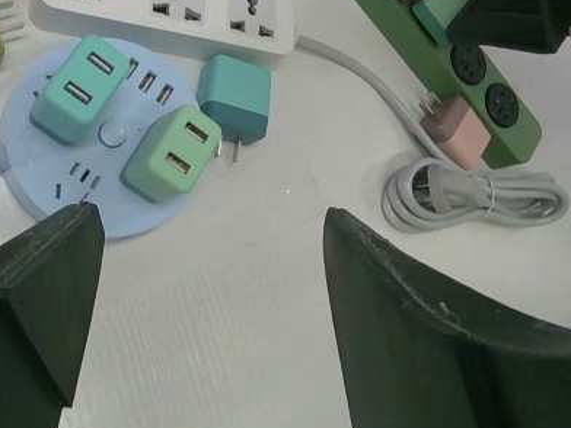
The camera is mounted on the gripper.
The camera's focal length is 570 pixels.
Prompt: Quick question: the round blue socket hub at (x=51, y=175) or the white power strip at (x=168, y=5), which is farther from the gripper's fingertips?
Response: The white power strip

Prompt: Picture-wise, does getting the teal plug at (x=83, y=85) to the round blue socket hub at (x=51, y=175) require moving it down or up?
Response: Down

Prompt: If the goal is to move the gripper toward the teal plug at (x=83, y=85), is the correct sideways direction left or right?
Response: Left

